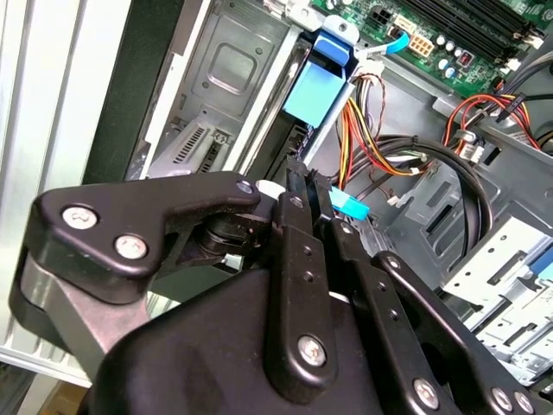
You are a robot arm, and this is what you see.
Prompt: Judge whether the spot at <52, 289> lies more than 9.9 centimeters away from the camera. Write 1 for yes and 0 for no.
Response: 0

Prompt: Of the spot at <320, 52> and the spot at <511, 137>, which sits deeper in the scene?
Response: spot at <511, 137>

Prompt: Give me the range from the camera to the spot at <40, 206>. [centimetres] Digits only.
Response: 6.6

